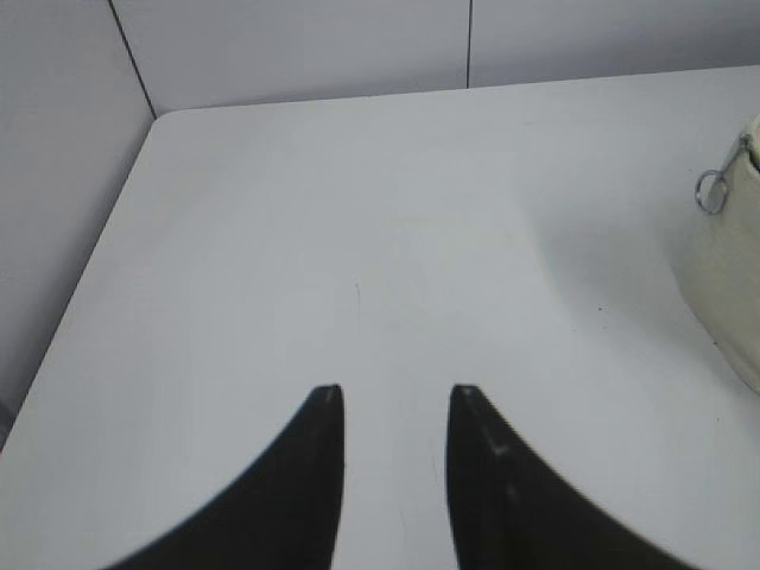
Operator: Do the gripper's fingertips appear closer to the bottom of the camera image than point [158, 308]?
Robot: yes
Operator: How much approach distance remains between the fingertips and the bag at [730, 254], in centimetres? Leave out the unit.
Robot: 26.2
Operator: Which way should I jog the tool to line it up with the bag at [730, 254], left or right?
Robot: right
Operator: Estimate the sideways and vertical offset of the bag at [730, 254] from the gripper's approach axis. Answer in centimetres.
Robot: right: 22.3 and down: 5.5
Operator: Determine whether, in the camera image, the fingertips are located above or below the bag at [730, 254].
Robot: below
